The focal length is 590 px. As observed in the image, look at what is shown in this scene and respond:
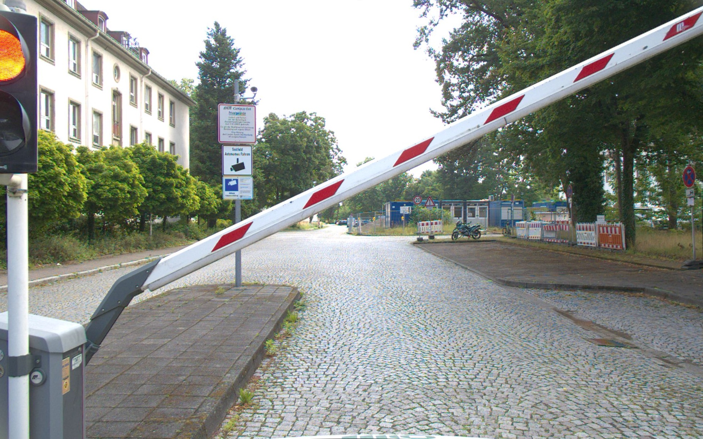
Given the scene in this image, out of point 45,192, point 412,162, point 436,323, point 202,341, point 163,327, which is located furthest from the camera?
point 45,192

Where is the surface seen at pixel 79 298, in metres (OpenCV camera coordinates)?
(-5.68, 1.61, 12.11)

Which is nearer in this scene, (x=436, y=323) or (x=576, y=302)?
(x=436, y=323)

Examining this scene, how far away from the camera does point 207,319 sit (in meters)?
8.13

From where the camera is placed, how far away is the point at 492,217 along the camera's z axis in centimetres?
6057

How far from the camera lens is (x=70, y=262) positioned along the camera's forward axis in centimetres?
2105

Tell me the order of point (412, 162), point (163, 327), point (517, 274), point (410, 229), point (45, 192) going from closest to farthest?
point (412, 162), point (163, 327), point (517, 274), point (45, 192), point (410, 229)

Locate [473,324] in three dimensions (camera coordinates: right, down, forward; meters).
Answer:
(1.80, 1.61, 9.19)

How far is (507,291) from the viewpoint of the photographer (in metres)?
14.0

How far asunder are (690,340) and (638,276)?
7167mm

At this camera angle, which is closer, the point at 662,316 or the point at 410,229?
the point at 662,316

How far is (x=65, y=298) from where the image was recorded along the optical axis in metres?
12.2

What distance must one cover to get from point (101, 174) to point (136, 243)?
4605mm

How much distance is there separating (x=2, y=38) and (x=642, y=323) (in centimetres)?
984

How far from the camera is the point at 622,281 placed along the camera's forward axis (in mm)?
14023

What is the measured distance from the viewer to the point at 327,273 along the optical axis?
1703cm

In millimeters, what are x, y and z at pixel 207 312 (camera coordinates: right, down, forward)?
(-2181, 1335, 8577)

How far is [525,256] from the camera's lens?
79.5ft

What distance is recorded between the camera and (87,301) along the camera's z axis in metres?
11.3

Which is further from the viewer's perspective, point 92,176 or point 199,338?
point 92,176

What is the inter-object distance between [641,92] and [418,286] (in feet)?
28.9

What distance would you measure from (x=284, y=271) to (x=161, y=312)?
8621mm

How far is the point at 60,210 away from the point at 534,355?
17.6 metres
